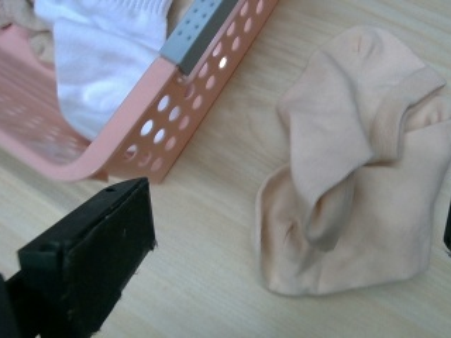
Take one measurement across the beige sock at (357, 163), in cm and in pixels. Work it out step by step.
True span ≈ 17.4 cm
Endpoints: (322, 293), (393, 36)
Apparent span = √((393 - 322)² + (293 - 36)²) = 267 px
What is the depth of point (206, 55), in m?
0.163
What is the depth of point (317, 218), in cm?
14.7
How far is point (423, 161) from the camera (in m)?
0.186
